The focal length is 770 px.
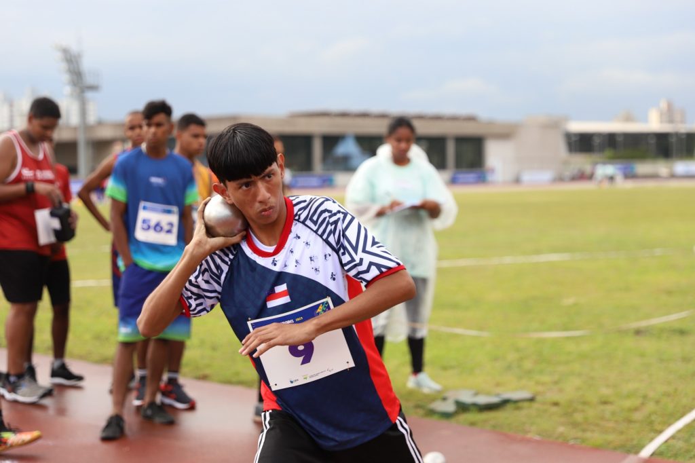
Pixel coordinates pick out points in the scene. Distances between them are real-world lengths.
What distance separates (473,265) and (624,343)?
20.8ft

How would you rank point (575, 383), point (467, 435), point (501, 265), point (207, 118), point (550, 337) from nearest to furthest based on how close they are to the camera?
point (467, 435), point (575, 383), point (550, 337), point (501, 265), point (207, 118)

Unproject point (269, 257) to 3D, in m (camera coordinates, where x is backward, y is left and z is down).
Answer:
(-2.70, 0.27, 0.09)

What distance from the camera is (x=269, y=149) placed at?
2539 mm

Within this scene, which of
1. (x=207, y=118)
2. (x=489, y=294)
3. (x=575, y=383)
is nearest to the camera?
(x=575, y=383)

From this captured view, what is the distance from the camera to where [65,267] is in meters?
6.48

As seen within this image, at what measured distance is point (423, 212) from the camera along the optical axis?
638cm

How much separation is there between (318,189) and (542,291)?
49.7 meters

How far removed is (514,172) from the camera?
79.5m

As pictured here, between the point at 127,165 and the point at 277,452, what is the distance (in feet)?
10.6

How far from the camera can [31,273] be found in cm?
593

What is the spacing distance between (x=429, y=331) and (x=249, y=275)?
20.0 feet

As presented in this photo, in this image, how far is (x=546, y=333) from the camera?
809 centimetres

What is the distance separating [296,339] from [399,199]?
12.7 feet

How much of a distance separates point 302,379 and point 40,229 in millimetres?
3933

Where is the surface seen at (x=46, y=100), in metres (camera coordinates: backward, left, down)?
(-5.98, 2.34, -1.02)

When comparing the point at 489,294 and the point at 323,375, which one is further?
the point at 489,294

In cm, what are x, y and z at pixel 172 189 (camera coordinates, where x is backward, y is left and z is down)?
(-541, 123, -29)

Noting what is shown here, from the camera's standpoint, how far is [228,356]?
766 cm

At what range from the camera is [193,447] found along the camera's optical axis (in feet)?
16.5

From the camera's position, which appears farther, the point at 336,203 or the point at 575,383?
the point at 575,383

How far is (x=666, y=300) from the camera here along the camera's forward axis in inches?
391

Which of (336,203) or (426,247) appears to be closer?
(336,203)
